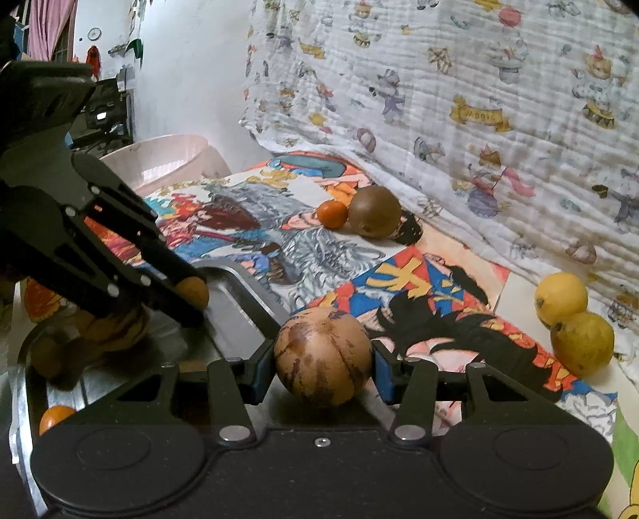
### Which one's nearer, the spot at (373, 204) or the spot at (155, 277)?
spot at (155, 277)

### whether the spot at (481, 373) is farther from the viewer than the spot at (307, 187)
Nope

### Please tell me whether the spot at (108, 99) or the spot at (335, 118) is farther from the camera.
spot at (108, 99)

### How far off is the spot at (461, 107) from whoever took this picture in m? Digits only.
0.266

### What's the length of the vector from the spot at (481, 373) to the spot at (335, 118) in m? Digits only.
0.446

